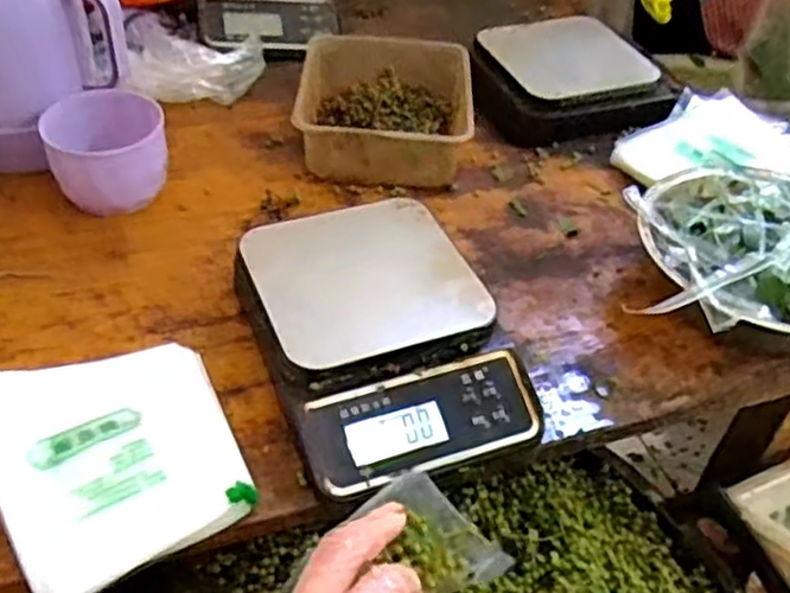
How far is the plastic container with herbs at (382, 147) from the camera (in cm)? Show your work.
Endpoints: (291, 113), (474, 113)
True size ≈ 16.5 cm
Size in pixels = 474 − 291 = 183 px
Focal length ≈ 820 px
Distance = focal length × true size ÷ size in pixels = 820 × 16.5 ÷ 183 = 73.9 cm
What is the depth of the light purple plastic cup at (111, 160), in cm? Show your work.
Endpoints: (44, 150), (168, 150)
True size ≈ 9.9 cm
Size in pixels = 168 − 44 = 124 px
Distance = focal length × true size ÷ size in pixels = 820 × 9.9 ÷ 124 = 65.5 cm
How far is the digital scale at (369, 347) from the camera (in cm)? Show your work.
Endpoints: (332, 212), (438, 471)
True size ≈ 18.7 cm
Size in pixels = √((438 − 332)² + (471 − 212)²) = 280 px
Distance = focal length × true size ÷ size in pixels = 820 × 18.7 ÷ 280 = 54.8 cm
